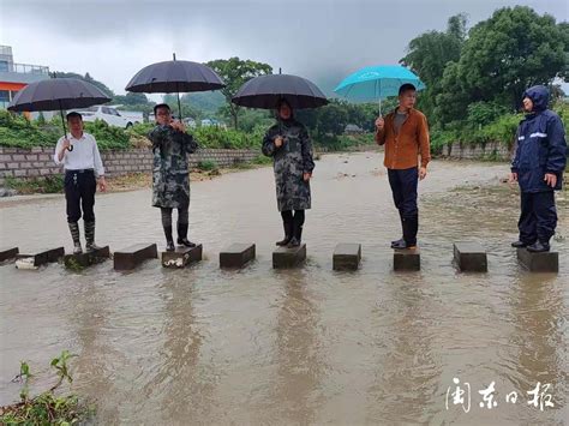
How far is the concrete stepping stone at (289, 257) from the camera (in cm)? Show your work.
Endpoints: (272, 259), (306, 254)
Real size ~ 39.4 cm
Size in pixels = sqrt((306 - 272)**2 + (259 - 254)**2) = 34 px
Focal length ~ 520 px
Distance = focal length * real size / size in pixels = 520 * 39.4 / 34 = 602.6 cm
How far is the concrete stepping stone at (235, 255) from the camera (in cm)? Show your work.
Endpoints: (218, 255), (255, 255)
Real size ~ 42.3 cm
Size in pixels = 255 - 218 = 37 px
Distance = focal length * real size / size in pixels = 520 * 42.3 / 37 = 594.5 cm
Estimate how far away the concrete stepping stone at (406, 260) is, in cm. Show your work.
Endpoints: (393, 259), (420, 259)
Real size ~ 29.6 cm
Size in pixels = 420 - 393 = 27 px
Distance = focal length * real size / size in pixels = 520 * 29.6 / 27 = 570.1 cm
